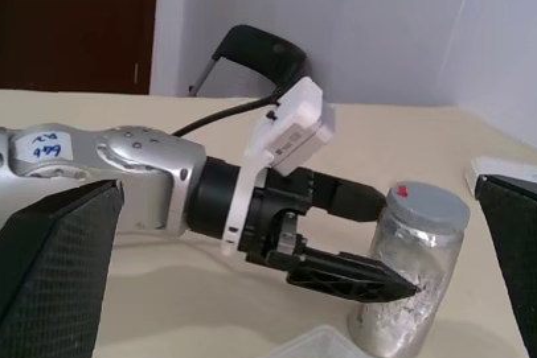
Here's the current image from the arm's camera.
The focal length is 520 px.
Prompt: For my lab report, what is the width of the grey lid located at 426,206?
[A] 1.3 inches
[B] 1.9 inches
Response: [B]

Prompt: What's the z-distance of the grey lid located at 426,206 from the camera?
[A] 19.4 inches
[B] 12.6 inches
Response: [B]

